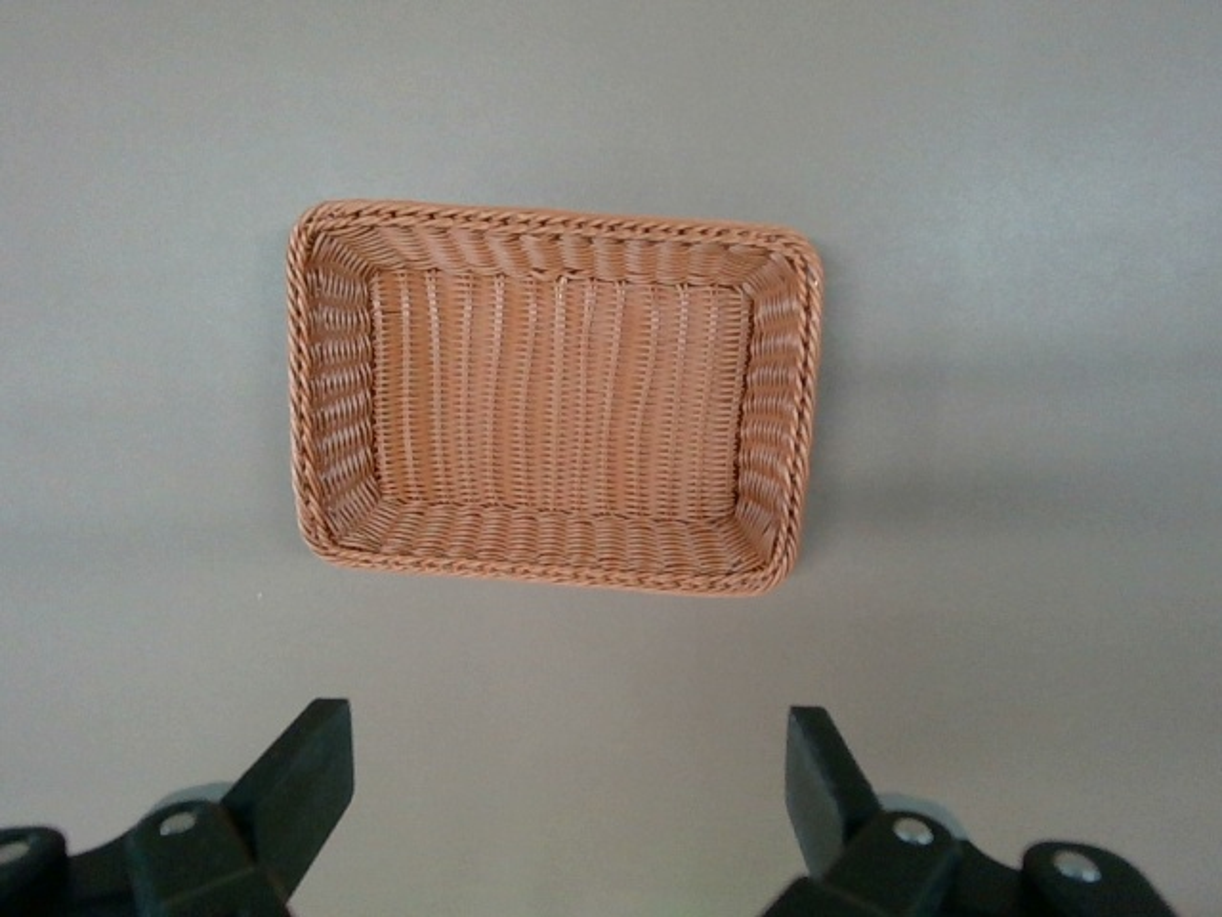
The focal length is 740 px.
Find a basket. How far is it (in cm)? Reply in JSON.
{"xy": [548, 396], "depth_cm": 54.4}
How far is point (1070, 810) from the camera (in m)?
0.59
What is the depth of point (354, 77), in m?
0.51
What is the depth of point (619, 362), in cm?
53.8
